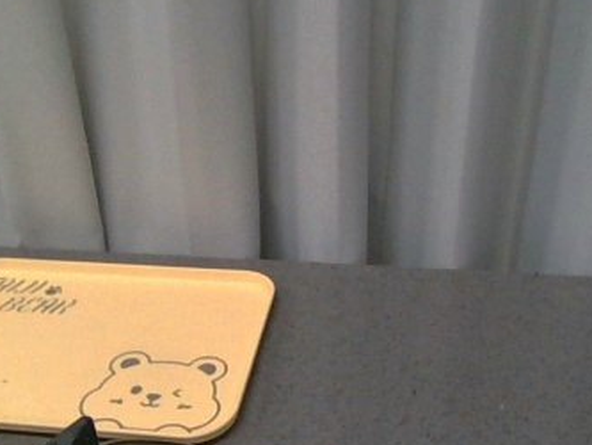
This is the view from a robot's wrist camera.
| grey curtain pixel | [335, 40] |
